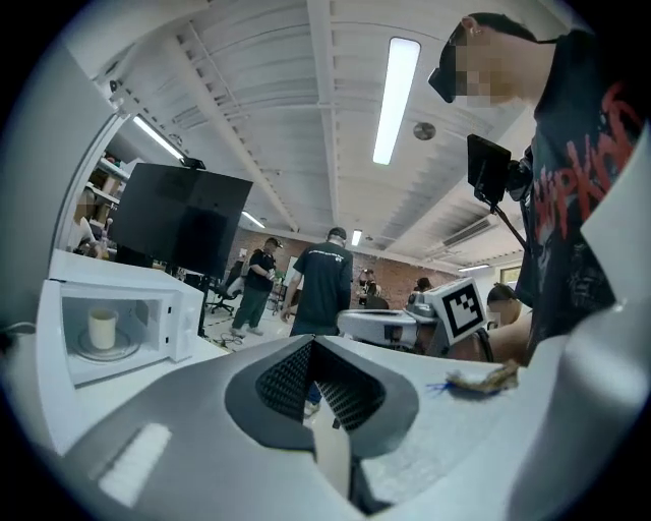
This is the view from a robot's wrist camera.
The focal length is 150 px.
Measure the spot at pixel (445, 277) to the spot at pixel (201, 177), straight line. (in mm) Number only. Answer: 6334
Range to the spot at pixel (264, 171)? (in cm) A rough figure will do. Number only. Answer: 262
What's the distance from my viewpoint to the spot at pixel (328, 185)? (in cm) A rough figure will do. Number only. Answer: 275
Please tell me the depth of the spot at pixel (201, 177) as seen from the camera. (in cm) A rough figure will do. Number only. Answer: 86
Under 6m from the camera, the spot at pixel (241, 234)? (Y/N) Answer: Y
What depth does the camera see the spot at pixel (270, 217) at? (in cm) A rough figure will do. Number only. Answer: 436
